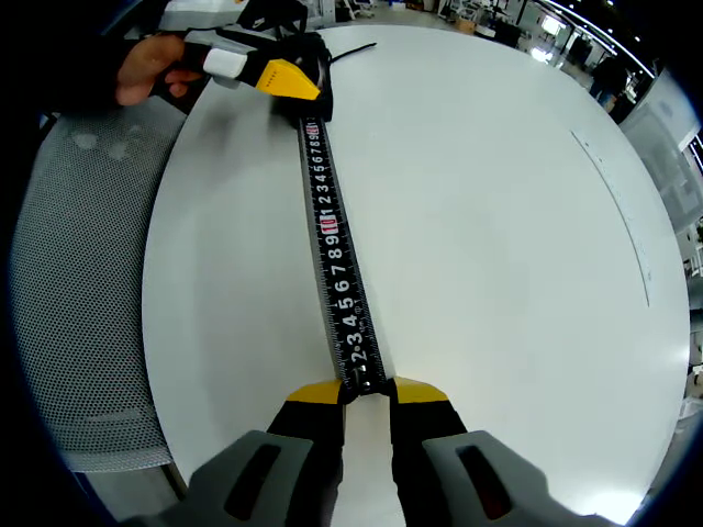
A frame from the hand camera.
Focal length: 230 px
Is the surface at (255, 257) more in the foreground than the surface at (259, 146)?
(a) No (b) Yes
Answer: b
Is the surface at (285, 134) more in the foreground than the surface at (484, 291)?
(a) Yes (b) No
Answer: b
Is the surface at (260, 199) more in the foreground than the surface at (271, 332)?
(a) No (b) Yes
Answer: a
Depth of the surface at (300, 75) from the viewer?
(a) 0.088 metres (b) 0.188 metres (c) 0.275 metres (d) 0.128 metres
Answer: d
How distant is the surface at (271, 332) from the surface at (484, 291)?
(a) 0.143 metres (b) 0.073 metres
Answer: a
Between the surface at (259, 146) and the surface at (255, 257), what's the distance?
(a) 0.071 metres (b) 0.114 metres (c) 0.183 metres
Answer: b
